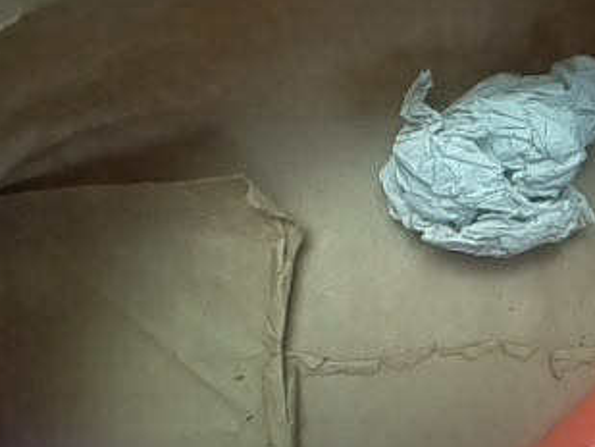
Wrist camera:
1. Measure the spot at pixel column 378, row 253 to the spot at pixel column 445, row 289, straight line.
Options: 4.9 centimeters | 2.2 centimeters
2.2 centimeters
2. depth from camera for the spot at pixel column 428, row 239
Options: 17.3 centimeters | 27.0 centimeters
17.3 centimeters
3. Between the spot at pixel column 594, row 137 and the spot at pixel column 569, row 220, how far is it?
2.3 centimeters
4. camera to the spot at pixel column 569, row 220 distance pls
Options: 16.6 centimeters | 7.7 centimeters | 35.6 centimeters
16.6 centimeters
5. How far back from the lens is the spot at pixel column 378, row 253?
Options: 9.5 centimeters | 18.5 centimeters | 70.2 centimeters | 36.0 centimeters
18.5 centimeters
